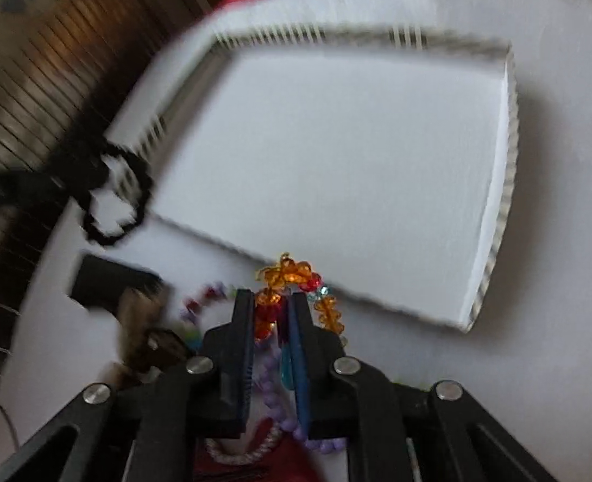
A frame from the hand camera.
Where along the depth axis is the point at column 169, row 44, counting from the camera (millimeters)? around 461 mm
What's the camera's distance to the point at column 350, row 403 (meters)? around 0.071 m
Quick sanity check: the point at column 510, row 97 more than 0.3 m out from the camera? no
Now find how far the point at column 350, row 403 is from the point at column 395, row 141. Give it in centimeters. around 22.6 cm
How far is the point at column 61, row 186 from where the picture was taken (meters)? around 0.147 m
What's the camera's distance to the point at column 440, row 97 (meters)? around 0.252 m
